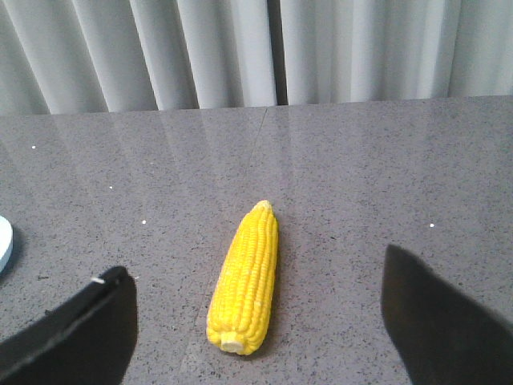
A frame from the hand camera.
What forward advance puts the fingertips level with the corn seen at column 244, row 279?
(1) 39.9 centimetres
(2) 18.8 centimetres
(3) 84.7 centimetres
2
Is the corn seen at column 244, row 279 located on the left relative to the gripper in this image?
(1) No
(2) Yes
2
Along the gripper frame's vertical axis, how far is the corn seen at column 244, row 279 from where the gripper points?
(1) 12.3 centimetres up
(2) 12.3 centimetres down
2
